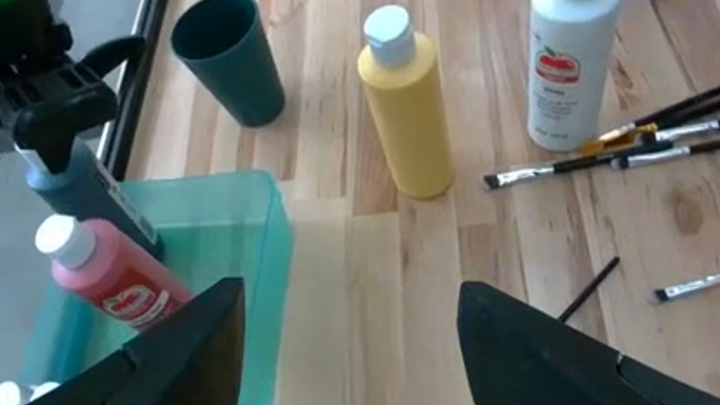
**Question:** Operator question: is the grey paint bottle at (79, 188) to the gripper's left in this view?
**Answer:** yes

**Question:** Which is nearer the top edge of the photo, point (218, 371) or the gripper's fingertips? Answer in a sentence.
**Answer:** The gripper's fingertips are nearer the top of the photo than point (218, 371).

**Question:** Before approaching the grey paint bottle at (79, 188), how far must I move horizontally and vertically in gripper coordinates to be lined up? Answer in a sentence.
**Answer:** The alignment correction needed for the grey paint bottle at (79, 188) in the gripper's frame is 6.8 inches left and 2.4 inches down.

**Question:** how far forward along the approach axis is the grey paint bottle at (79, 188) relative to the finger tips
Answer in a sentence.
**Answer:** In the gripper's forward direction, the gap from the tips to the grey paint bottle at (79, 188) measures 11.3 inches.

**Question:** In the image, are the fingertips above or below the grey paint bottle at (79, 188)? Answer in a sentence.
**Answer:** The fingertips appear below the grey paint bottle at (79, 188) in the image.

